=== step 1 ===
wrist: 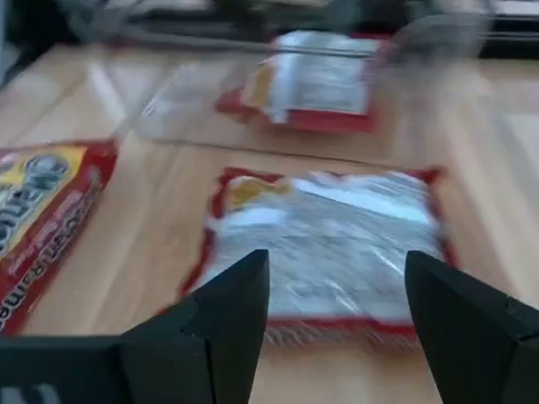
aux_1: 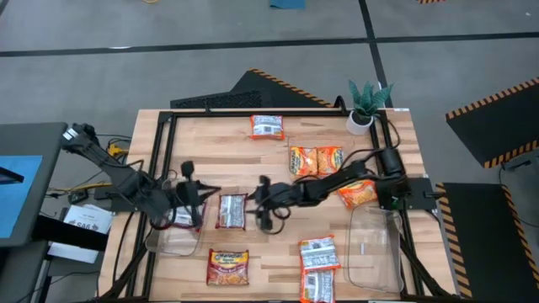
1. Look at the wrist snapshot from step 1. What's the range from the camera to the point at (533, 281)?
around 0.182 m
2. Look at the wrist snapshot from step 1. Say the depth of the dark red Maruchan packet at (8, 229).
around 0.198 m
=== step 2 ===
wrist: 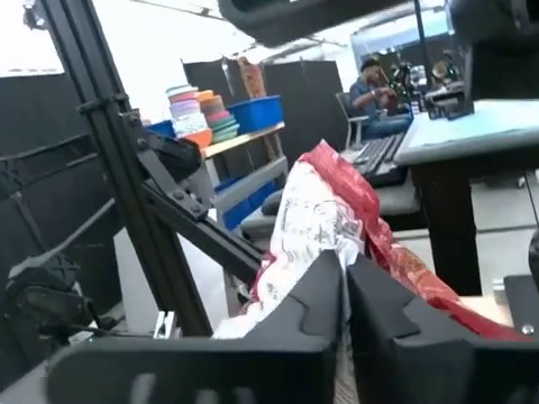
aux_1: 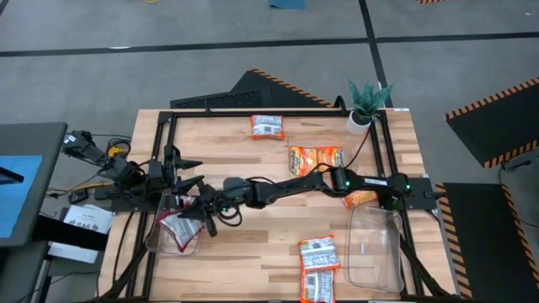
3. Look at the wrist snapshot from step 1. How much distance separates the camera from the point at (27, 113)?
around 0.366 m
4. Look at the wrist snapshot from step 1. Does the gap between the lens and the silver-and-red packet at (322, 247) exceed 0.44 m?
no
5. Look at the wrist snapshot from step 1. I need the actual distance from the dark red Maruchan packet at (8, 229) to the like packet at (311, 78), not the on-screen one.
around 0.203 m
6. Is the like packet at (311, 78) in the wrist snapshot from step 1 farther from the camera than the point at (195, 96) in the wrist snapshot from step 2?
no
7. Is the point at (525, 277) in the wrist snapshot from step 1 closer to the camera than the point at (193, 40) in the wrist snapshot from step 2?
yes
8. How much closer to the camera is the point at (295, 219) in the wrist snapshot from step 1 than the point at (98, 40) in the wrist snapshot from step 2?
0.093 m
